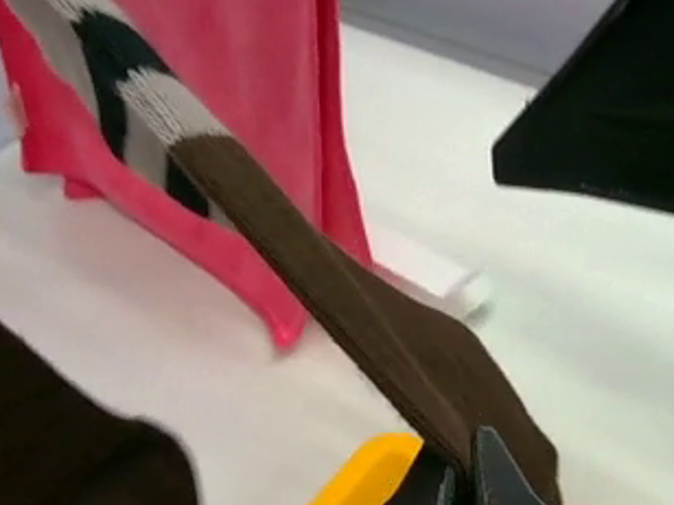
[request] Identify whichever of the spot at pixel (171, 313) and the spot at pixel (622, 436) lies farther from the camera. Use a full sentence.
[reply] Between the spot at pixel (171, 313) and the spot at pixel (622, 436), the more distant from the lens is the spot at pixel (171, 313).
[request] Identify whichever of the spot at pixel (346, 175) and the spot at pixel (254, 204) lies farther from the camera. Use a full sentence.
[reply] Between the spot at pixel (346, 175) and the spot at pixel (254, 204), the more distant from the lens is the spot at pixel (346, 175).
[request] Identify whichever of the spot at pixel (482, 138) and the spot at pixel (668, 302) lies farther from the camera. Use a full sentence.
[reply] Between the spot at pixel (482, 138) and the spot at pixel (668, 302), the more distant from the lens is the spot at pixel (482, 138).
[request] Let me know the depth of the spot at pixel (537, 344). Use a full sentence.
[reply] Along the camera's viewing axis, the spot at pixel (537, 344) is 479 millimeters out.
[request] how far away is the spot at pixel (254, 204) from the spot at pixel (482, 138)
Use a full sentence.
[reply] The spot at pixel (254, 204) lies at a distance from the spot at pixel (482, 138) of about 531 millimeters.
